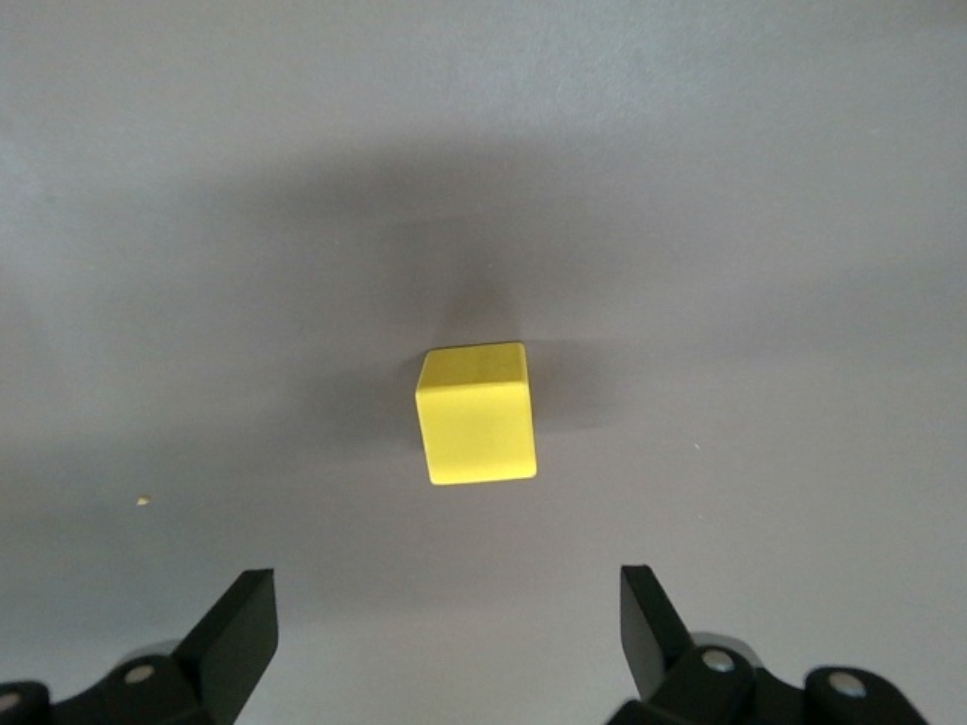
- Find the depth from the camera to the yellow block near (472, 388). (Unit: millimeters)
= 261
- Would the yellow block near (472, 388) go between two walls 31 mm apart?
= no
